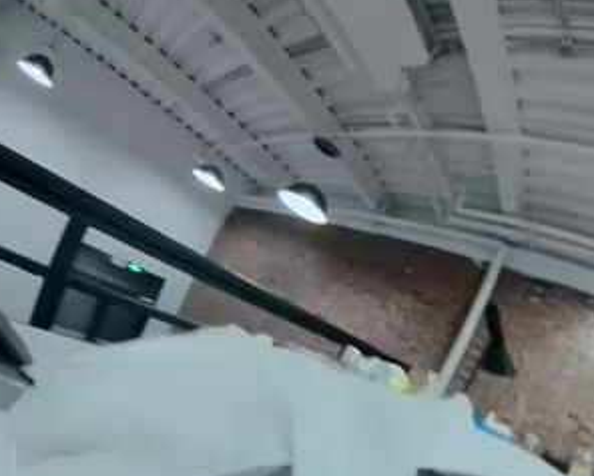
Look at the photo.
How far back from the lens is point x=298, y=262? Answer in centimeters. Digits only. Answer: 470.7
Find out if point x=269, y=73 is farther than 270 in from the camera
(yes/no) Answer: No.
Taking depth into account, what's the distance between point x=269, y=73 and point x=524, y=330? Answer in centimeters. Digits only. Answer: 341.5
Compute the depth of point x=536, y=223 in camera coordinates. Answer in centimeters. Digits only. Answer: 224.7
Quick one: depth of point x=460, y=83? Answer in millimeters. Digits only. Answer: 2079
